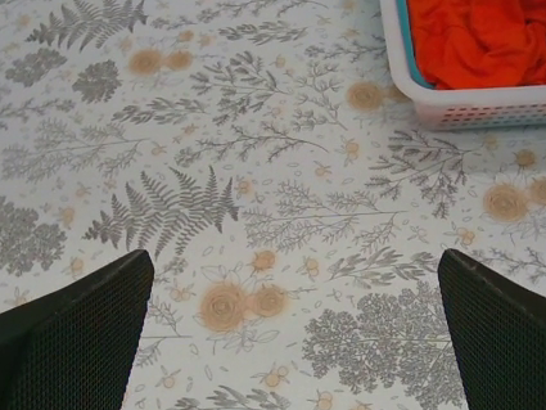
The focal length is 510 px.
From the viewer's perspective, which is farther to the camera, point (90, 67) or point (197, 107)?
point (90, 67)

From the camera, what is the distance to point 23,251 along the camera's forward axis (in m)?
0.512

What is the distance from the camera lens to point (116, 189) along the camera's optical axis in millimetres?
529

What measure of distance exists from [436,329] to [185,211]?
10.23 inches

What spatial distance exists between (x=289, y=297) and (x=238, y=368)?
0.075 metres

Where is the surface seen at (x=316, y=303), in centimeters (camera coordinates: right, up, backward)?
(3.9, -8.8, -44.9)

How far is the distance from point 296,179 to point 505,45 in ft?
0.768

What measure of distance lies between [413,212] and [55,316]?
41.5 centimetres

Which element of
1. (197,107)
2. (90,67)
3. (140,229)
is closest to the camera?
(140,229)

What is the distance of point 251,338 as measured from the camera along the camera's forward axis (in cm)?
44.4

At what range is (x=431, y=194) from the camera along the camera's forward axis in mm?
478

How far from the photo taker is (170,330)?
0.457 meters

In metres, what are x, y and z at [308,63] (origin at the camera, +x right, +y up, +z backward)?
(0.041, 0.160, -0.566)

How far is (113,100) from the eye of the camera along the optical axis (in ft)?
1.906

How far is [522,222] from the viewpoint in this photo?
0.453 meters

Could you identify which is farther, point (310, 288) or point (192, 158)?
point (192, 158)

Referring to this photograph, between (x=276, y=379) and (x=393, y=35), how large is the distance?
1.027 feet

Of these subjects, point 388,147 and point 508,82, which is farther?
point 388,147

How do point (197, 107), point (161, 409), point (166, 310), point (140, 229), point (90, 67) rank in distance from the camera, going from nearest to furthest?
1. point (161, 409)
2. point (166, 310)
3. point (140, 229)
4. point (197, 107)
5. point (90, 67)

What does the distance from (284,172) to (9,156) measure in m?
0.307

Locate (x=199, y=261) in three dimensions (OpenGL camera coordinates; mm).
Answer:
(-68, -53, -482)

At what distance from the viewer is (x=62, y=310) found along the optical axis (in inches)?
3.88

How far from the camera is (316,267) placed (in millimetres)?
463
